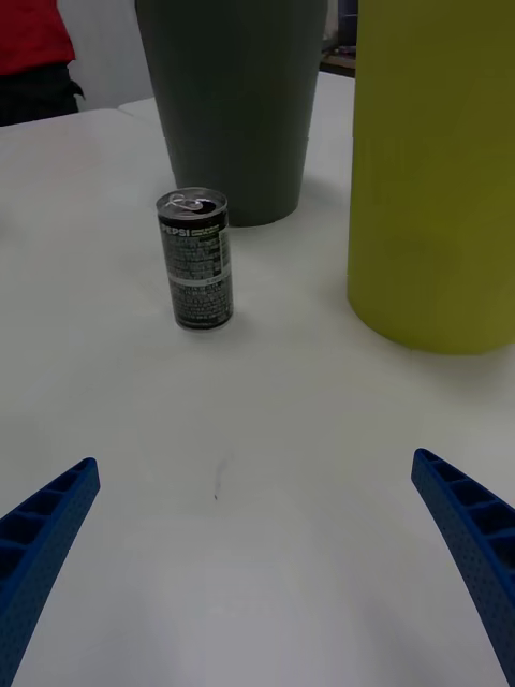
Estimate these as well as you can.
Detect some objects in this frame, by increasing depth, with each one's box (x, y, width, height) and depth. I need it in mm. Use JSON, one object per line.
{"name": "yellow-green cylindrical container", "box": [348, 0, 167, 353], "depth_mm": 280}
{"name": "black pepsi can", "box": [157, 188, 76, 142], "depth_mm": 292}

